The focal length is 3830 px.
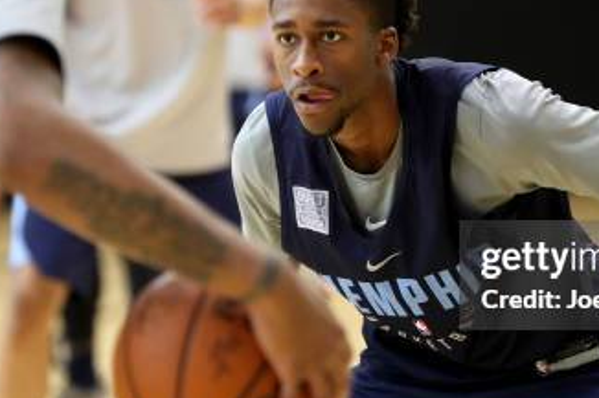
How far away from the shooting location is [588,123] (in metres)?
6.60

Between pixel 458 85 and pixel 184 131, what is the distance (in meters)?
4.88

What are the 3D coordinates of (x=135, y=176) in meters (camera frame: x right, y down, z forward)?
(-0.19, -0.03, 4.43)

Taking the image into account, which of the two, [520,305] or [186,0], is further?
[186,0]

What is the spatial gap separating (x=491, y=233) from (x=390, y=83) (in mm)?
329

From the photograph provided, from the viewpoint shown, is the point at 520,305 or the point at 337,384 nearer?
the point at 337,384

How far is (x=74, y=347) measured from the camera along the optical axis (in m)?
13.4

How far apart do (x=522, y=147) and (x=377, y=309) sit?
20.4 inches

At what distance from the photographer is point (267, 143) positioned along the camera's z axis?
7.04m

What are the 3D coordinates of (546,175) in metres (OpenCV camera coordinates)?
(0.43, -0.04, 6.69)

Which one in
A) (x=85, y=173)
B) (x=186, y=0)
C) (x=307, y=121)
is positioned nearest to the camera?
(x=85, y=173)

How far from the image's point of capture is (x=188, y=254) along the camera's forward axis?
4.49 m

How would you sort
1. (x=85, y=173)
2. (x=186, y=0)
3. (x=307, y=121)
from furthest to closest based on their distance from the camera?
1. (x=186, y=0)
2. (x=307, y=121)
3. (x=85, y=173)

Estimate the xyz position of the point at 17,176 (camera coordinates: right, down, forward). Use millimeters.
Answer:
(-318, -25, 4326)

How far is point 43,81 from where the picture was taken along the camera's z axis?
4457 mm

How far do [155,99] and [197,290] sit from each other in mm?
6303

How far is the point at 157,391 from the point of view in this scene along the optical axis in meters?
5.47

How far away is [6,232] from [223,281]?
20454 mm

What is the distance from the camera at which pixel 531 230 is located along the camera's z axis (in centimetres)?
699

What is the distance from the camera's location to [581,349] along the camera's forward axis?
7.02 metres

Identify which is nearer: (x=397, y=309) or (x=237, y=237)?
(x=237, y=237)

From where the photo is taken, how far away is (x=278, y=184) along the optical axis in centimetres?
702

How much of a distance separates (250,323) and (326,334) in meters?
0.68
